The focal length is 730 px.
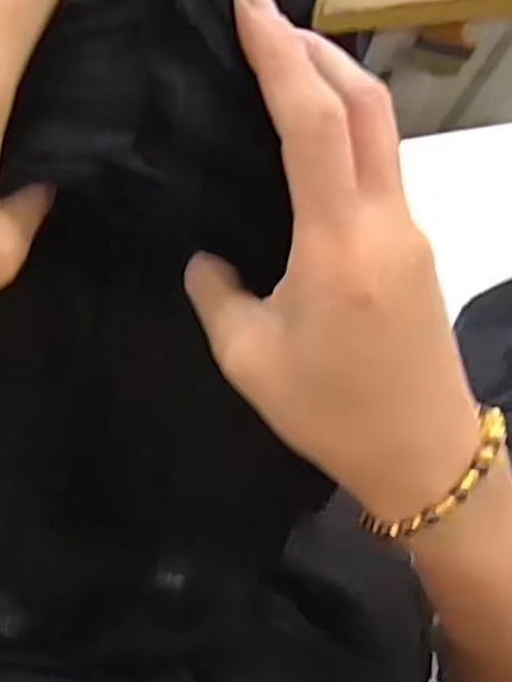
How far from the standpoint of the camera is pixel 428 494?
232mm

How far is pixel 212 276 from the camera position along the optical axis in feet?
0.770

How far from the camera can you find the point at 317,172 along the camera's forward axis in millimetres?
197

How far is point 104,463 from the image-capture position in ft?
0.983

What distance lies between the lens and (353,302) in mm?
203

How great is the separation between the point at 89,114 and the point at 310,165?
0.199 ft

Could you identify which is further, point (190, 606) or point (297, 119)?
point (190, 606)

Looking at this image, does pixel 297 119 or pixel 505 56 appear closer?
pixel 297 119

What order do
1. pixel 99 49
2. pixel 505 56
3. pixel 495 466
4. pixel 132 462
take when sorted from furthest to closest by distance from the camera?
pixel 505 56
pixel 132 462
pixel 495 466
pixel 99 49

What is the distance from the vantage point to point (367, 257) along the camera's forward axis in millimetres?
203

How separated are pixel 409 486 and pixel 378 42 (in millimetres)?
856

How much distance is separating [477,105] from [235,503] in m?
0.951

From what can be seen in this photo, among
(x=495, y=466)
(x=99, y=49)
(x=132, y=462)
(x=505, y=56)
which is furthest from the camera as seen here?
(x=505, y=56)

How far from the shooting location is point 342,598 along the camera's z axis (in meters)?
0.395

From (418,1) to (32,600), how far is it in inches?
24.22

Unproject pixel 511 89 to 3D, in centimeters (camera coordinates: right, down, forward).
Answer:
(35.9, -36.2, 109.3)

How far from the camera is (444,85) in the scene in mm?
1062

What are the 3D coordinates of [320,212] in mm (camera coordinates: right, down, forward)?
(16, -35, 200)

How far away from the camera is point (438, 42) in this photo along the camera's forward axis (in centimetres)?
90.6

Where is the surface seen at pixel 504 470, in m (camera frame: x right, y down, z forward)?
(0.078, 0.041, 0.245)

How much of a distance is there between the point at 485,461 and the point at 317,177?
0.104m

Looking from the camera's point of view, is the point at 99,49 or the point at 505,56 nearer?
the point at 99,49
